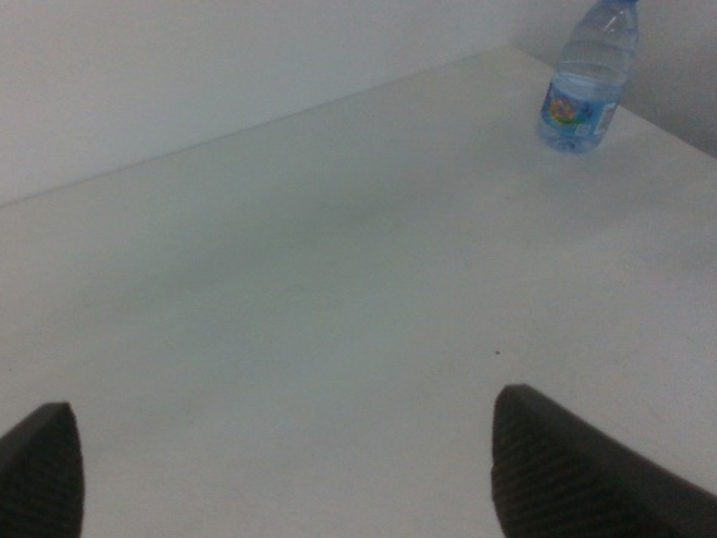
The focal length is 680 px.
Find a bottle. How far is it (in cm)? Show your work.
Position in the image: (592, 73)
Endpoints: (560, 59), (624, 86)
Apparent span = √((624 - 560)² + (86 - 59)²) = 69 px
True span ≈ 6.0 cm
Depth = focal length × true span / apparent span = 680 × 6.0 / 69 = 59.1 cm
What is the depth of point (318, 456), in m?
0.448
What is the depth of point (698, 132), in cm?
80.9
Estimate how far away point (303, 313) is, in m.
0.548
